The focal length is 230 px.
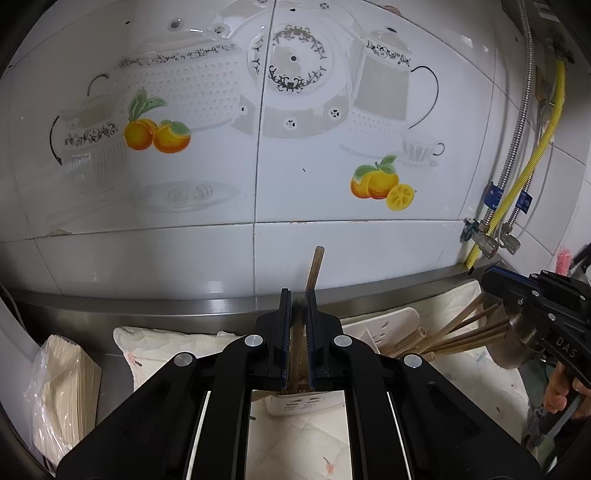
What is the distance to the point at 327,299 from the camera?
0.306 meters

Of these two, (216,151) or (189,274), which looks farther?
(189,274)

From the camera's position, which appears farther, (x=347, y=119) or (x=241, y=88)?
(x=347, y=119)

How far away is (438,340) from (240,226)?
264 mm

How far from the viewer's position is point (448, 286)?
0.395 metres

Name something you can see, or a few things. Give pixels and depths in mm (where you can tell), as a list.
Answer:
- white slotted utensil holder [295,404]: 197 mm
- brown chopstick [295,343]

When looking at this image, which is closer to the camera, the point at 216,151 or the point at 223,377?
the point at 223,377

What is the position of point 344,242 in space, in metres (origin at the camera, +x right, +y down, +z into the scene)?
(0.058, 0.005, 0.281)

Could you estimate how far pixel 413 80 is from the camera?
17.8cm

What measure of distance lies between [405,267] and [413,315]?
4.42 inches

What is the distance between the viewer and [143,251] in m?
0.214

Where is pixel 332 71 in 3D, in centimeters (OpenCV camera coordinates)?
(3.1, -15.0, 16.2)

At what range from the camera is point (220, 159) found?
18.7cm

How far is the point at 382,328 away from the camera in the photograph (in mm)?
262

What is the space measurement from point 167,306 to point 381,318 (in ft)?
0.877

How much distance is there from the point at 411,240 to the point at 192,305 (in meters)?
0.323

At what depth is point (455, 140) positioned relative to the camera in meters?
0.233

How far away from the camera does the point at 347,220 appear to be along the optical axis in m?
0.264
